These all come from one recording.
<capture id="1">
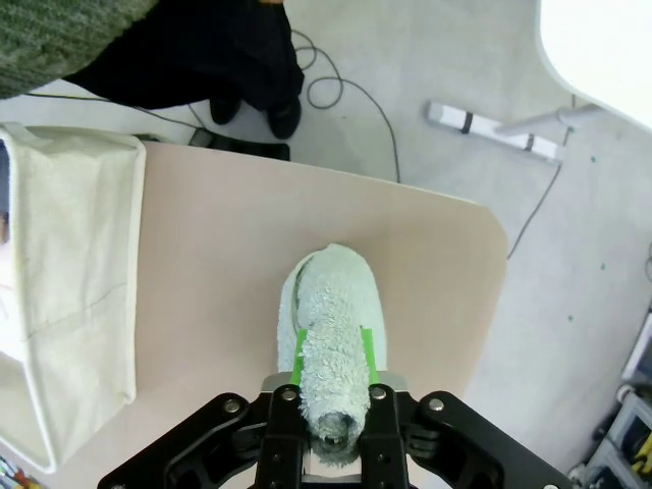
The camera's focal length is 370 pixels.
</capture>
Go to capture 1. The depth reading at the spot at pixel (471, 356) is 31 centimeters.
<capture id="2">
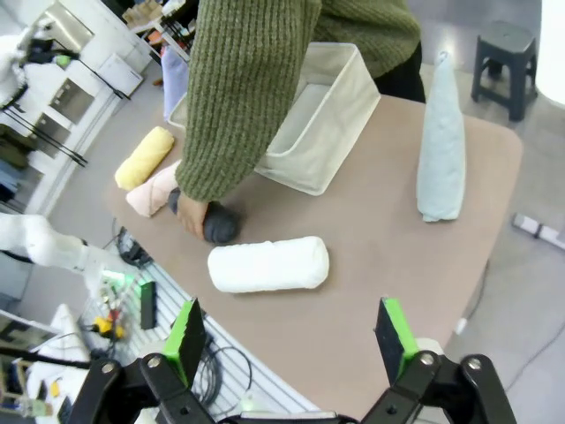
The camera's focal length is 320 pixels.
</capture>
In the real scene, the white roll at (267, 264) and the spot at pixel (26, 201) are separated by 438 centimeters, point to point.
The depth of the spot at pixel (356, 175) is 61 centimeters.
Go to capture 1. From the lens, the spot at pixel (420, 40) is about 108 centimeters away.
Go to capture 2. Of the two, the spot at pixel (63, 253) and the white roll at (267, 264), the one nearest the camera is the white roll at (267, 264).
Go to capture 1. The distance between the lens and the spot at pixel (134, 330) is 33 centimeters.
